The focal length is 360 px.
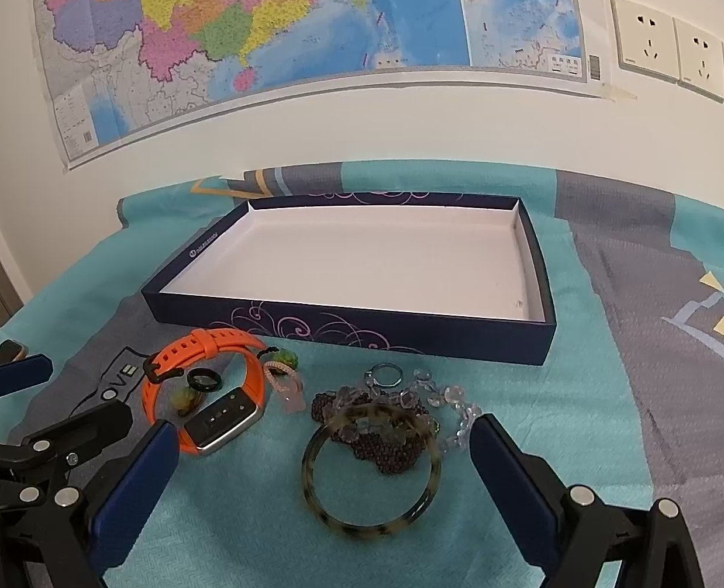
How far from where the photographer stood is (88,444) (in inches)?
3.83

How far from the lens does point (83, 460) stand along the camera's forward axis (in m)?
0.094

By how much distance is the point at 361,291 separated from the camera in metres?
0.266

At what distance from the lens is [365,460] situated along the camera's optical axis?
0.155m

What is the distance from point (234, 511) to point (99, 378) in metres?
0.167

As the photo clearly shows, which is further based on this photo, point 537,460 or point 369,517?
point 369,517

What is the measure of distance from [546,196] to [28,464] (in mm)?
460

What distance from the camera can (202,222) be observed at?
0.471 metres

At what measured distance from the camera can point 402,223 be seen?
34.6 cm

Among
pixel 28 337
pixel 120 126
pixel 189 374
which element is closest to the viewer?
pixel 189 374

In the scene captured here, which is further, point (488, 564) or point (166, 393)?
point (166, 393)

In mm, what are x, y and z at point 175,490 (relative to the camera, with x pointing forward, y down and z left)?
(144, 99, 93)

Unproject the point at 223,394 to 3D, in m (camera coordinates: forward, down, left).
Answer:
(0.198, 0.060, 0.083)

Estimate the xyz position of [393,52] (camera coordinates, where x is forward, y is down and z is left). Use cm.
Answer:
(33.6, -27.1, -4.3)

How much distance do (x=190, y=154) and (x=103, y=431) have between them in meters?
0.481

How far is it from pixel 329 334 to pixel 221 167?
38.2cm

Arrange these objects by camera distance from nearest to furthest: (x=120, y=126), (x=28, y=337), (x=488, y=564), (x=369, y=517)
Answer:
1. (x=488, y=564)
2. (x=369, y=517)
3. (x=28, y=337)
4. (x=120, y=126)

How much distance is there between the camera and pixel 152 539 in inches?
4.71

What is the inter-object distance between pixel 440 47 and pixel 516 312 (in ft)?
0.970

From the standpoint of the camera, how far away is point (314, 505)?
0.429 feet

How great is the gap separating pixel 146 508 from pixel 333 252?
26.8 cm

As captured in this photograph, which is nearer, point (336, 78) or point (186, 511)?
point (186, 511)

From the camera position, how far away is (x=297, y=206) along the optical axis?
37.9 cm
